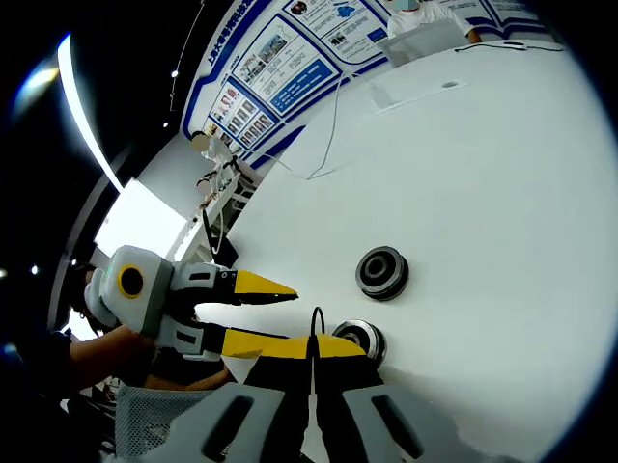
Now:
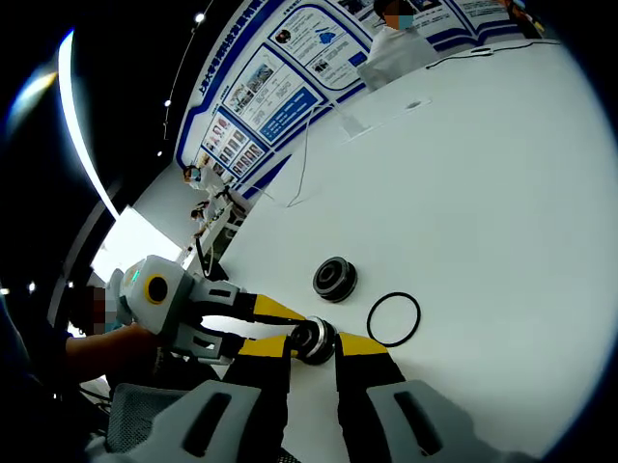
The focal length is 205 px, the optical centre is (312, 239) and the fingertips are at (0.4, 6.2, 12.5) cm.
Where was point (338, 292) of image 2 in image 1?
[390, 291]
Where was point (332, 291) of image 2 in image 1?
[384, 290]
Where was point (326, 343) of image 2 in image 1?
[377, 354]
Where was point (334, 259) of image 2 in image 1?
[384, 250]
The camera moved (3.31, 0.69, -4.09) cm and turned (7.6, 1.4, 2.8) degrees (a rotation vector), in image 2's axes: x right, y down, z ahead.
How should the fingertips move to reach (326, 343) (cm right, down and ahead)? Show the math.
In image 1: (377, 354)
Lens distortion: too large to triangulate
Depth ≈ 14.5 cm
Right of the camera ≈ 1.1 cm
Down from the camera ≈ 8.1 cm
From the fingertips = (right, down, depth) - fingertips = (1.1, 8.1, 14.5) - (0.4, 6.2, 12.5) = (0.7, 1.9, 2.0) cm
Between the fingers? no
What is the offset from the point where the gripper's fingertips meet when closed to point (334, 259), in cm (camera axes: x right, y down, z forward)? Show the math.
In image 1: (384, 250)
Lens distortion: small
With the camera's turn undone = (384, 250) rotated by (-7.6, -1.4, -2.8) degrees = (381, 274)
Parallax in x = 381 - 334 = 47 px
Pixels from centre = 381 - 312 = 69 px
Depth = (focal length × move right - pixels from centre × move ahead) / parallax = (205 × 3.31 - 69 × (-4.09)) / 47 = (678.55 - (-282.21)) / 47 = 960.76 / 47 = 20.4 cm
Right of the camera = (x - centre x) × depth / focal length = (334 - 312) × 20.4 / 205 = 2.2 cm
Down from the camera = (y - centre y) × depth / focal length = (259 - 239) × 20.4 / 205 = 2.0 cm
From the fingertips = (right, down, depth) - fingertips = (2.2, 2.0, 20.4) - (0.4, 6.2, 12.5) = (1.8, -4.2, 7.9) cm
Between the fingers? no
